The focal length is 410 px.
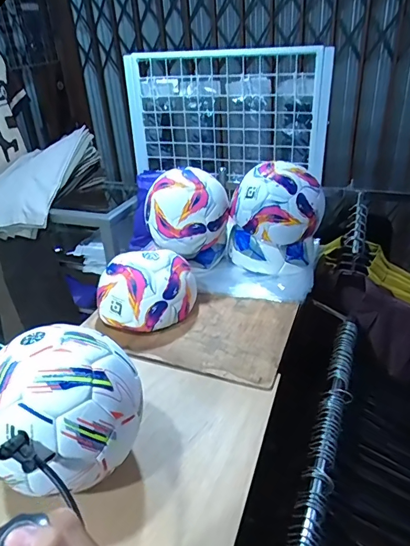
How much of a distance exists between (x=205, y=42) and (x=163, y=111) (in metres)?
1.167

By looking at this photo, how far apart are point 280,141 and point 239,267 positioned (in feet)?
1.650

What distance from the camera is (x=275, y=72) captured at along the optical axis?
1.179m

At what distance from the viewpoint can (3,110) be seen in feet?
5.287

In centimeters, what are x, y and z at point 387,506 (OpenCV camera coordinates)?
(33.0, 42.2, 74.8)

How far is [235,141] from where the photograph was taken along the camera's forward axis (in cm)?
131.8

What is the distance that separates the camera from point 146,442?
23.43 inches

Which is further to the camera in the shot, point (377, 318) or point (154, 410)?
point (377, 318)

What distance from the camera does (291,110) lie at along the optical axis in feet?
3.989

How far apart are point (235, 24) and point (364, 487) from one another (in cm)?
221.4

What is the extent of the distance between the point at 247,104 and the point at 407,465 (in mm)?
1029

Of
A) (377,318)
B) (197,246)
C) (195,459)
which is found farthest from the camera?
(377,318)

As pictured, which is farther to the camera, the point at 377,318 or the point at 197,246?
the point at 377,318

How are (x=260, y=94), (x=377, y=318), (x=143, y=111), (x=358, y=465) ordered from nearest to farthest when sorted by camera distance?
1. (x=358, y=465)
2. (x=377, y=318)
3. (x=260, y=94)
4. (x=143, y=111)

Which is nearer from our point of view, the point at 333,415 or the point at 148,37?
the point at 333,415

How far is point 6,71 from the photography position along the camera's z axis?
5.406 ft

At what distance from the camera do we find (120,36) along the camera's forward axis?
236.7cm

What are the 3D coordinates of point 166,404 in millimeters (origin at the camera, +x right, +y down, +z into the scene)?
(-63, 213, 672)

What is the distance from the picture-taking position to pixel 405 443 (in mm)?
933

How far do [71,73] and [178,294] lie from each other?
2263 mm

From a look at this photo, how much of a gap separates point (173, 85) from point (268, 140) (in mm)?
345

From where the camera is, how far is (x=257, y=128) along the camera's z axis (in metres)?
1.278

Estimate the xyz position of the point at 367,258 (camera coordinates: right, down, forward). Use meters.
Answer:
(0.420, -0.037, 1.069)
